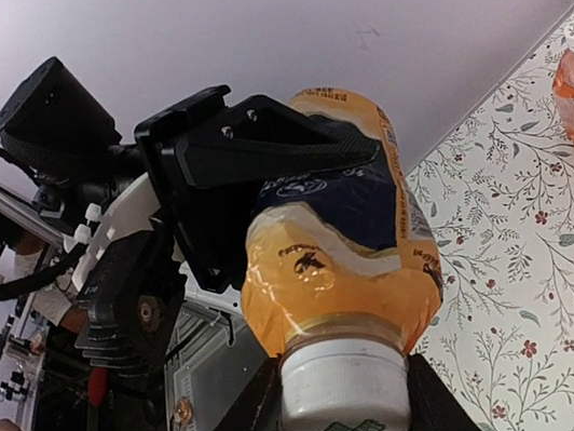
What's the vertical misalignment between the gripper heading and the bottle at (342, 292), seen in the wrist cam (cm)?
up by 2.9
Euclidean distance, fingertips → the white cap at (344, 394) (cm)? Just the number.
3.0
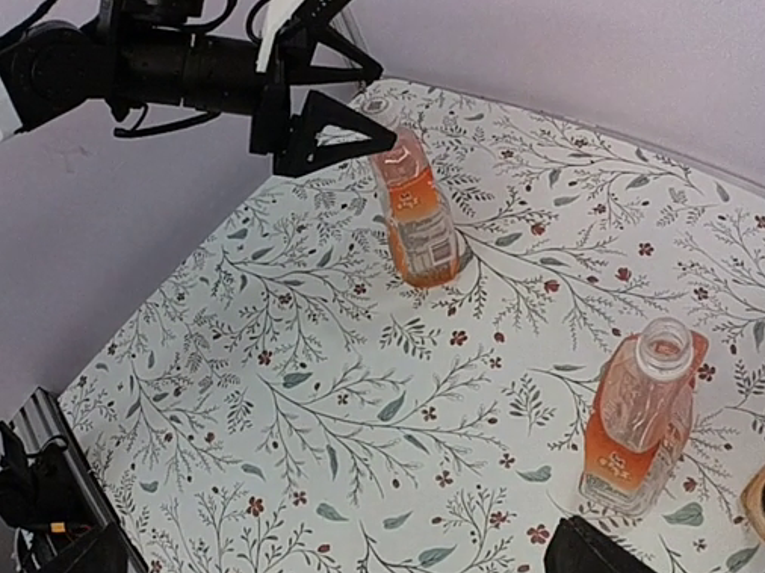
Euclidean distance, fingertips → the bottle at (640, 424) (cm)? Just the number.
20.9
